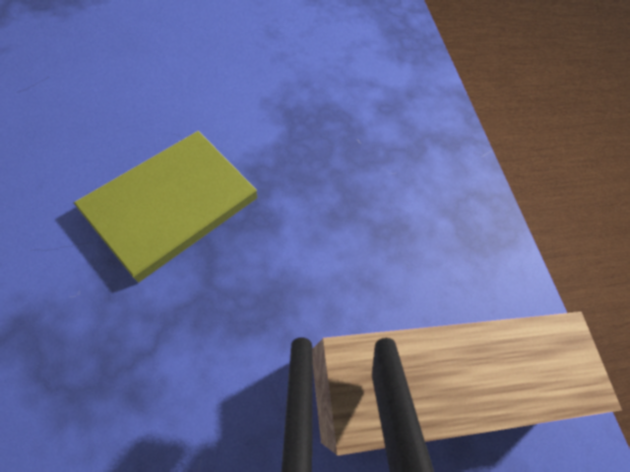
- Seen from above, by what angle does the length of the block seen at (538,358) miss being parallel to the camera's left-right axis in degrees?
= 7
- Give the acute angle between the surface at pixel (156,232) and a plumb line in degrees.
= 90
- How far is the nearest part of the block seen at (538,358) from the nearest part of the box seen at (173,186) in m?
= 0.073
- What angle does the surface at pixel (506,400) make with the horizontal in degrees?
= 0
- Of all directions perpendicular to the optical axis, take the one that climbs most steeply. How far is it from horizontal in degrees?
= 25
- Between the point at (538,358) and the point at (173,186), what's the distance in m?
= 0.169
